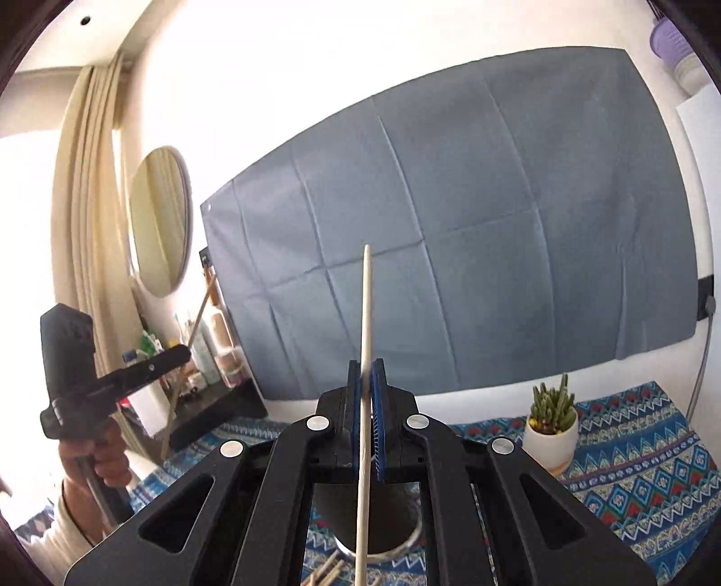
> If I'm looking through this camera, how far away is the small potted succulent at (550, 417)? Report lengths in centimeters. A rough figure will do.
The small potted succulent at (550, 417) has a depth from the camera of 25 cm.
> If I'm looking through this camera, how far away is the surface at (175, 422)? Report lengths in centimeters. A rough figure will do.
The surface at (175, 422) has a depth from the camera of 56 cm.
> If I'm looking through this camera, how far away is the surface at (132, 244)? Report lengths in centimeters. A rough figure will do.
The surface at (132, 244) has a depth from the camera of 97 cm.
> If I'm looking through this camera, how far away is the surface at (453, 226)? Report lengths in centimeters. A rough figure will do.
The surface at (453, 226) has a depth from the camera of 44 cm.
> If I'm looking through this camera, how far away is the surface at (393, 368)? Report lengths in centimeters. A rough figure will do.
The surface at (393, 368) has a depth from the camera of 56 cm.
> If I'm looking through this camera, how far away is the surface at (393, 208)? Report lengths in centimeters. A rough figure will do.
The surface at (393, 208) has a depth from the camera of 47 cm.
